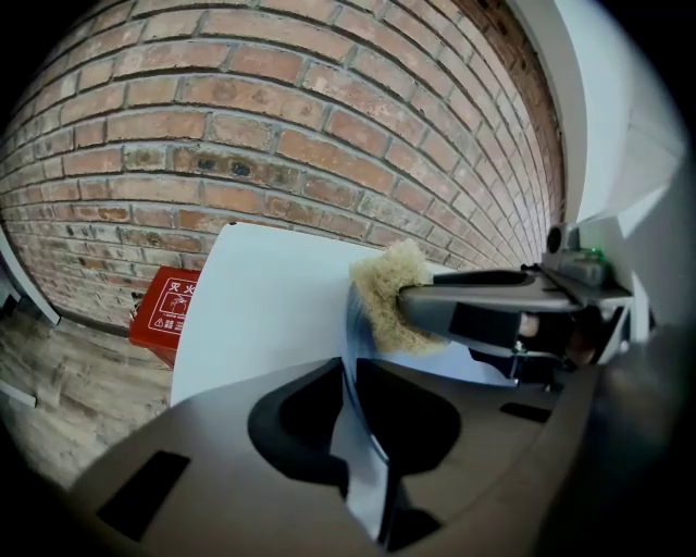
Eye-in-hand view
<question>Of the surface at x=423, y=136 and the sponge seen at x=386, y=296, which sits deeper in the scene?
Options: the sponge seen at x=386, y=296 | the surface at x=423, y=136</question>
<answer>the surface at x=423, y=136</answer>
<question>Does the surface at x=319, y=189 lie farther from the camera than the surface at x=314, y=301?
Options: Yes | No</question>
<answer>Yes</answer>
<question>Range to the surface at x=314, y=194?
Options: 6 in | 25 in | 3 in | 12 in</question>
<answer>12 in</answer>
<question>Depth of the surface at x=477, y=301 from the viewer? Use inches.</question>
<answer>3 in.</answer>
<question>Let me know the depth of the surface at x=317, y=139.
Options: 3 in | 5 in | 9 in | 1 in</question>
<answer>9 in</answer>
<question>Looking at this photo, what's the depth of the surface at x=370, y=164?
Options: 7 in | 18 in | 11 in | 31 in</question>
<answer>11 in</answer>
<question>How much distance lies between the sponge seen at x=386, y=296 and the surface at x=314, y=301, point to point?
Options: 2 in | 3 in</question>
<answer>3 in</answer>
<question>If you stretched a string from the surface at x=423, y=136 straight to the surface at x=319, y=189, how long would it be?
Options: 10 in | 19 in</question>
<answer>10 in</answer>
